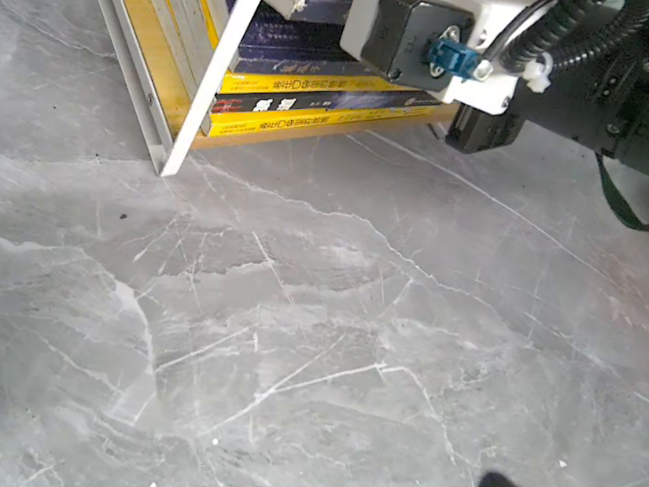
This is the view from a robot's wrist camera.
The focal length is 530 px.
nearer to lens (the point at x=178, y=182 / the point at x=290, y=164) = point at x=178, y=182
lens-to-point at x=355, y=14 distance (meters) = 0.224
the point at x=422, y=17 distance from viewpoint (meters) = 0.208
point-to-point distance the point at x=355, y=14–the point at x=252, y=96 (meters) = 0.109
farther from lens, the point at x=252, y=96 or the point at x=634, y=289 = point at x=634, y=289
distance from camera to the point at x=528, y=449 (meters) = 0.398
